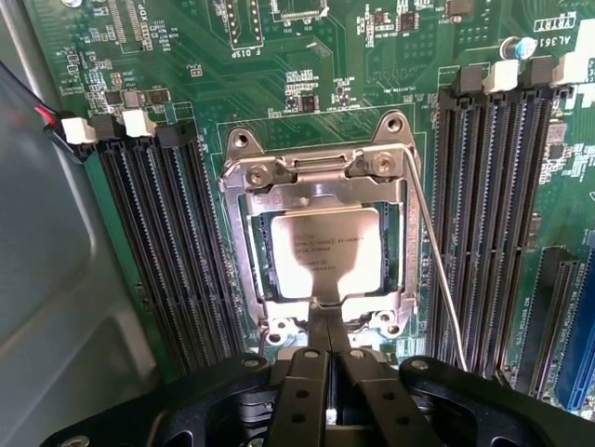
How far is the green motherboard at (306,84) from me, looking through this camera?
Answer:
About 5.0 inches.
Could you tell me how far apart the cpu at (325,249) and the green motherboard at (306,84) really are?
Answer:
They're about 2.4 inches apart.
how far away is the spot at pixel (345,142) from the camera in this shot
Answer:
Close to 5.3 inches.
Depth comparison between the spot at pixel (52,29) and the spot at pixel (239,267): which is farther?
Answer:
It would be the spot at pixel (239,267).
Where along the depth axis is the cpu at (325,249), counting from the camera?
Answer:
Depth: 5.7 inches.
